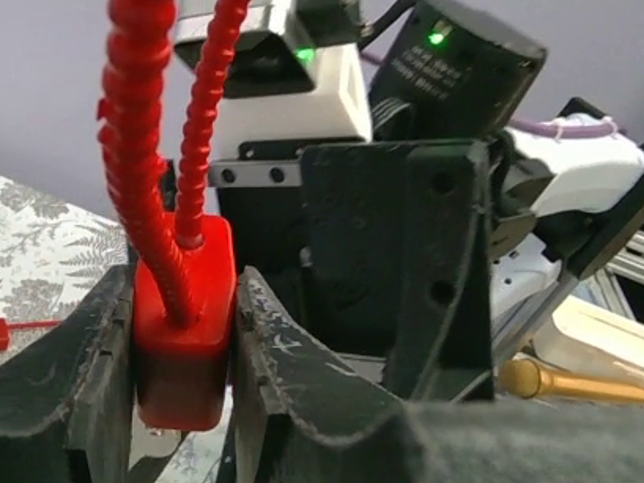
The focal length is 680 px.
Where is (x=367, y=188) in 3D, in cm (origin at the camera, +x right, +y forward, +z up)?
(1.4, 22.8, 1.8)

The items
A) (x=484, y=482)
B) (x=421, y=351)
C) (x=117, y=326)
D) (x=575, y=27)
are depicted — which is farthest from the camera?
(x=575, y=27)

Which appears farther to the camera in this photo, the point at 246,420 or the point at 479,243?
the point at 479,243

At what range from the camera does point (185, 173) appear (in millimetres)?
122

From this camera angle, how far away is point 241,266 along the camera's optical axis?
26.9 cm

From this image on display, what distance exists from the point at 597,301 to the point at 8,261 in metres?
0.94

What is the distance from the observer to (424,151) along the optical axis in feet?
0.70

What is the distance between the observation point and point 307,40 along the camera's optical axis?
220 mm

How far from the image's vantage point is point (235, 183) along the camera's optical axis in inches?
9.94

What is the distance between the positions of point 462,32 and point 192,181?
7.16 inches

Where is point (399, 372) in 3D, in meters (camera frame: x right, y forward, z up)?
(0.021, 0.207, -0.038)

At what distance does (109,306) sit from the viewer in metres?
0.11

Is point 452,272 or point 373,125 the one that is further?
point 373,125

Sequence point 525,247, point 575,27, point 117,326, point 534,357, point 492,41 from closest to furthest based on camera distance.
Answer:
point 117,326
point 492,41
point 525,247
point 575,27
point 534,357

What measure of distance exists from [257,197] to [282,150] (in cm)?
2.2

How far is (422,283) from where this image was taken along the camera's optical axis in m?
0.21

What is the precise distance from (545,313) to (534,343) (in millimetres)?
102

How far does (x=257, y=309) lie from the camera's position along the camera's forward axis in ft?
0.37

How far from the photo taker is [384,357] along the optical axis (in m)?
0.25

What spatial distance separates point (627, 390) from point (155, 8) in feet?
3.31

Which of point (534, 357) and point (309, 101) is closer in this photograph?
point (309, 101)

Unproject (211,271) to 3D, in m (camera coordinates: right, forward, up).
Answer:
(-0.021, 0.129, -0.006)

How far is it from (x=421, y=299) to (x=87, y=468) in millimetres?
148
